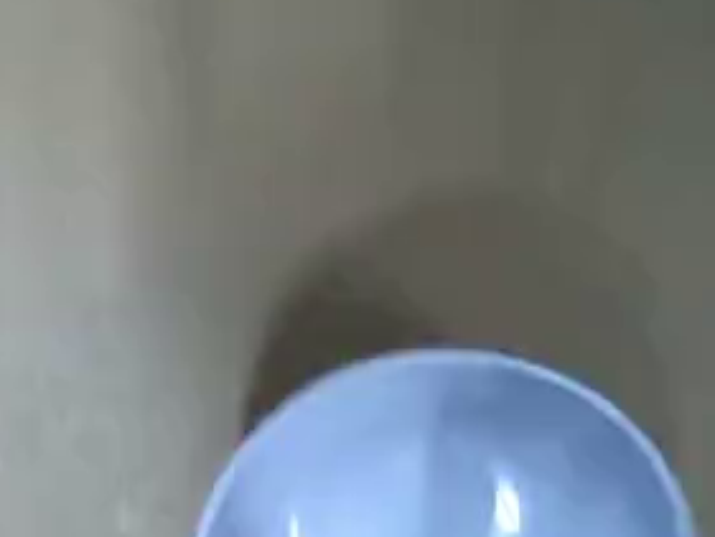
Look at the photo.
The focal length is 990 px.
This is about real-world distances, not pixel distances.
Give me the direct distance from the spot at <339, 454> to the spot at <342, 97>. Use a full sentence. The direct distance between the spot at <339, 454> and the spot at <342, 97> works out to 10.4 centimetres.
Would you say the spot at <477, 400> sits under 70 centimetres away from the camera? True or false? True.
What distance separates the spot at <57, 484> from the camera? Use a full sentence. The depth of the spot at <57, 484> is 30.2 centimetres.
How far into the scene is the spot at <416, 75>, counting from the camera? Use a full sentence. Measured from the camera, the spot at <416, 75> is 29.1 centimetres away.
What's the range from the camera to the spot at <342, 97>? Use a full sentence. Along the camera's viewing axis, the spot at <342, 97> is 28.9 centimetres out.
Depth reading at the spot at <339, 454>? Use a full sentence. The spot at <339, 454> is at a depth of 29.3 centimetres.
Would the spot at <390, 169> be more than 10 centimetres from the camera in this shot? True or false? True.
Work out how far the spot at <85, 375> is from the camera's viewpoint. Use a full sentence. Judging by eye, the spot at <85, 375> is 29.6 centimetres from the camera.
